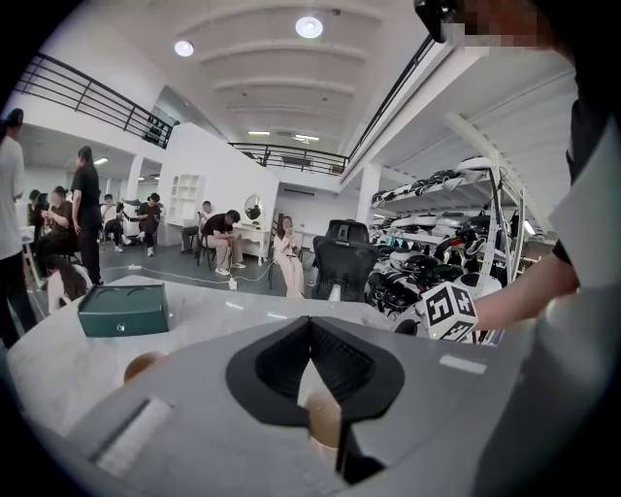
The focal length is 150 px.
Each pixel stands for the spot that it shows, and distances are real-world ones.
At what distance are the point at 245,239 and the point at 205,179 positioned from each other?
196.0 centimetres

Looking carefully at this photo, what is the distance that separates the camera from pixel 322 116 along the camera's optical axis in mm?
5277

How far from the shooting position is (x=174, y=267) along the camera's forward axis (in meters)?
2.09

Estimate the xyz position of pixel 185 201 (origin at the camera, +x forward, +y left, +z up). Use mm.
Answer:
(3089, 3234, 1138)

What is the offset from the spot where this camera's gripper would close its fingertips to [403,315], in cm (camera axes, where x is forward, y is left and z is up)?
(17.0, -20.6, -10.9)

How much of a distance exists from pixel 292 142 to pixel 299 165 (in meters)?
3.33

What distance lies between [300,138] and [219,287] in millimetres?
7963

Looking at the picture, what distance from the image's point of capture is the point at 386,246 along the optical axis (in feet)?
6.78

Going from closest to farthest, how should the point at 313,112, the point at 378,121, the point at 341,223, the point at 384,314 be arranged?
the point at 341,223, the point at 384,314, the point at 378,121, the point at 313,112

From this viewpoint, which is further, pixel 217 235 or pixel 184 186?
pixel 184 186

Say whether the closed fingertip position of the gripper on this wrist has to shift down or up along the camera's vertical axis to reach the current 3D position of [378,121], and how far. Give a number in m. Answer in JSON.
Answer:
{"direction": "up", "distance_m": 1.919}

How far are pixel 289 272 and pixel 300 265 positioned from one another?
0.20 m

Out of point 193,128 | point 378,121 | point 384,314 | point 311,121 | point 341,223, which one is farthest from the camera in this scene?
point 311,121

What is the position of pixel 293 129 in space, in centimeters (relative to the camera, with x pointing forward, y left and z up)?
(650.4, 82.0, 605.5)

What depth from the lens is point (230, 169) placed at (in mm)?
3205

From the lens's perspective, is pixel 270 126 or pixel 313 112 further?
pixel 270 126

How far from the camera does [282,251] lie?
218.4cm

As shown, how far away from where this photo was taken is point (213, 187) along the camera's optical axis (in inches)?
126.20

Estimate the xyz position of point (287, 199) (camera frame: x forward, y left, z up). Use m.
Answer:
(5.326, 0.805, 1.702)

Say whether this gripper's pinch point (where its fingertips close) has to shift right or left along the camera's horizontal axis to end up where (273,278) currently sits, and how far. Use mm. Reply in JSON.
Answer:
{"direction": "left", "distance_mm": 682}

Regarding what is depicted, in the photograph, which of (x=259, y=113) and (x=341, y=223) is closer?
(x=341, y=223)

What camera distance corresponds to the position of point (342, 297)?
3.941 feet

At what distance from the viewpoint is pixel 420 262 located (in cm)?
121.7

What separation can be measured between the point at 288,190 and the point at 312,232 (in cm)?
183.2

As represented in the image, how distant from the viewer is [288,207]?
5.35 meters

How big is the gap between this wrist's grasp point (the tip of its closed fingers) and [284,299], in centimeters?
54.8

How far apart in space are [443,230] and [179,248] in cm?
496.3
